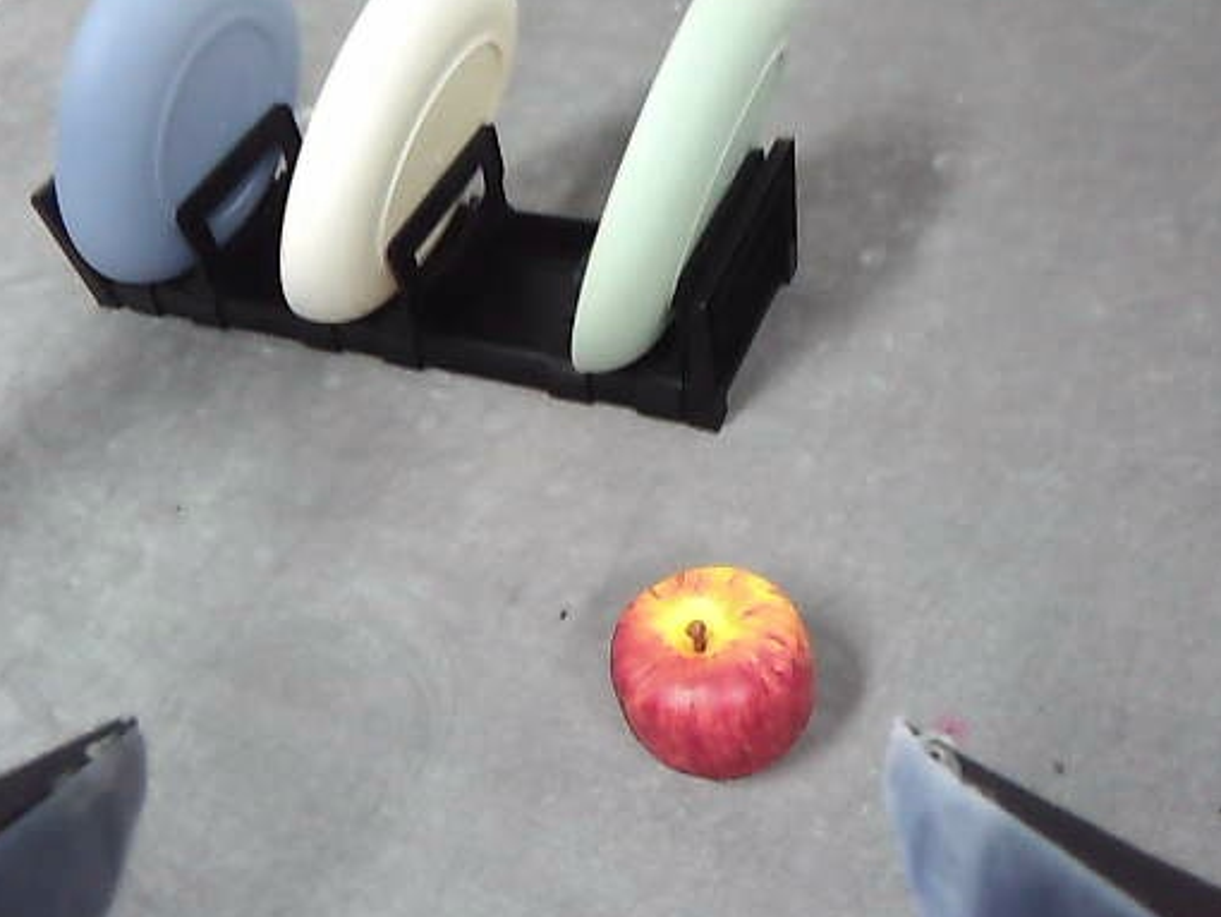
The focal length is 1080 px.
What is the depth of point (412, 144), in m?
0.477
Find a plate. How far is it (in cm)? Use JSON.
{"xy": [178, 63], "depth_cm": 51.1}
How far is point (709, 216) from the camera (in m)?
0.466
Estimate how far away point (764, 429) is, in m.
0.499
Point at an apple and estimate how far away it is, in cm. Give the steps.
Pixel: (709, 645)
Opposite edges: (712, 568), (712, 776)
Apparent span = 776 - 568 = 208 px
Actual span ≈ 7.3 cm
Distance from the camera = focal length · actual span / apparent span = 1080 · 7.3 / 208 = 37.9 cm
